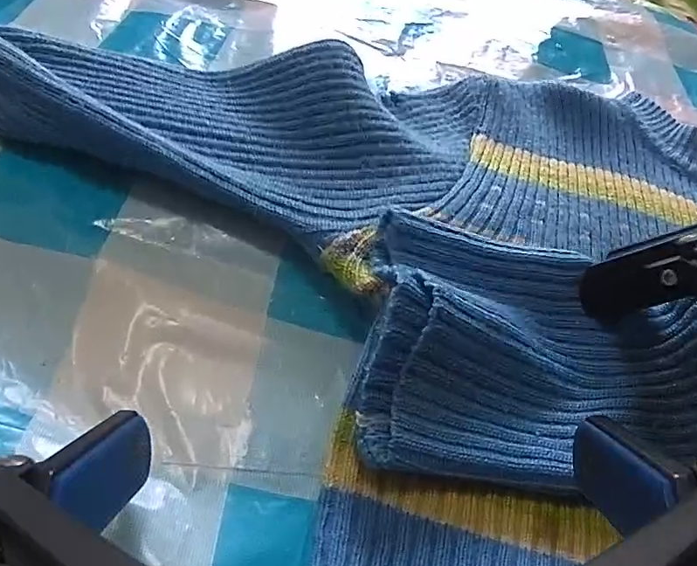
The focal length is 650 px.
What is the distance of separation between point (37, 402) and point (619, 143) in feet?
0.883

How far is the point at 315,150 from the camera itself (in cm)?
23.1

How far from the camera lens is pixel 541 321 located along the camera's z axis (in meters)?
0.190

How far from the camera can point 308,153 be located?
0.230m

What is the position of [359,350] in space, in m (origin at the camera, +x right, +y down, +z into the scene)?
(0.003, 0.020, 0.191)

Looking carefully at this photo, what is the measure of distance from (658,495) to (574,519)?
0.242 feet

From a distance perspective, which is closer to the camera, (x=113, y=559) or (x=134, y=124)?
(x=113, y=559)

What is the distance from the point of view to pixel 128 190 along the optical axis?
0.685 ft

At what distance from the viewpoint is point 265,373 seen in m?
0.183

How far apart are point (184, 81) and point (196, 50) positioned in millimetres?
46

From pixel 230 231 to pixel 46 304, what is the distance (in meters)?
0.063

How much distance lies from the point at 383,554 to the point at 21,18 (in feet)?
0.955

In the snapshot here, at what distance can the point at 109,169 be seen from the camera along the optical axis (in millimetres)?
212

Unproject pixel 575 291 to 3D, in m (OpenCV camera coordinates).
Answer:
(0.069, 0.003, 0.189)

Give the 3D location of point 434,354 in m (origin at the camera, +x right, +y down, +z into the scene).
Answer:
(0.023, 0.019, 0.170)

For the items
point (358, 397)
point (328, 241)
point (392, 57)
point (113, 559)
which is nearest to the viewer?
point (113, 559)

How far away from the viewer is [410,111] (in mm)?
283

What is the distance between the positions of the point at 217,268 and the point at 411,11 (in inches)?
9.82

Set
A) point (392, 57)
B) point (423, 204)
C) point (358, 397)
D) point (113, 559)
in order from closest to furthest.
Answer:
point (113, 559)
point (358, 397)
point (423, 204)
point (392, 57)

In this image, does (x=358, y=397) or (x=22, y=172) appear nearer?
(x=358, y=397)

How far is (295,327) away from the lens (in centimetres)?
19.3

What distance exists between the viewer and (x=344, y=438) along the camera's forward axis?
0.170 meters

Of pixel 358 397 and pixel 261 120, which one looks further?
pixel 261 120
